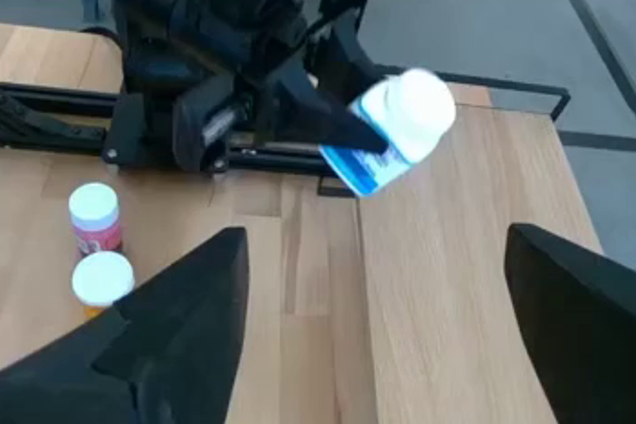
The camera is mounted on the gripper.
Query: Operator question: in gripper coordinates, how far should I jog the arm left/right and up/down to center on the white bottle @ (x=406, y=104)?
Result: Right: 32 millimetres / down: 36 millimetres.
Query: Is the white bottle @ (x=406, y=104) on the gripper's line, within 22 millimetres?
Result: No.
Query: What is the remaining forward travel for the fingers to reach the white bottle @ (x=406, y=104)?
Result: About 222 millimetres.
